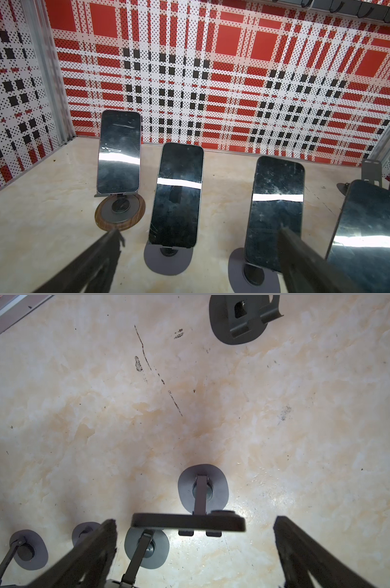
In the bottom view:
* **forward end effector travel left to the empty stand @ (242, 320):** 16.5 cm.
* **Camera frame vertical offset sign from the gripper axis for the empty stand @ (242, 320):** Up.
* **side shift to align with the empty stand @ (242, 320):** Right 5.7 cm.
